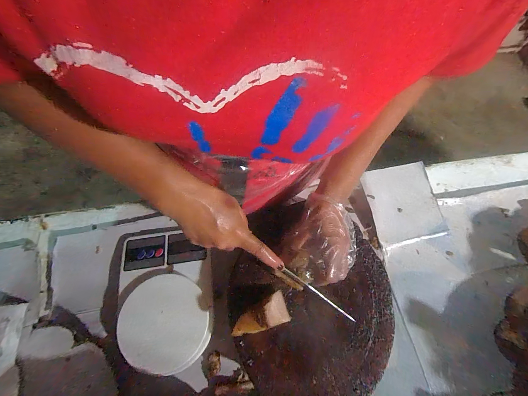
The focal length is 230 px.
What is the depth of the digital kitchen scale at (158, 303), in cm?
38.4
